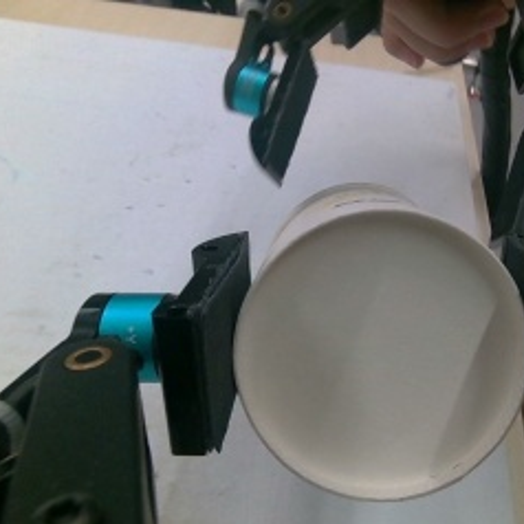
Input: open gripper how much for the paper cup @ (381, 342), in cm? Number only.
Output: 5.2
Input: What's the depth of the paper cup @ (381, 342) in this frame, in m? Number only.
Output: 0.085
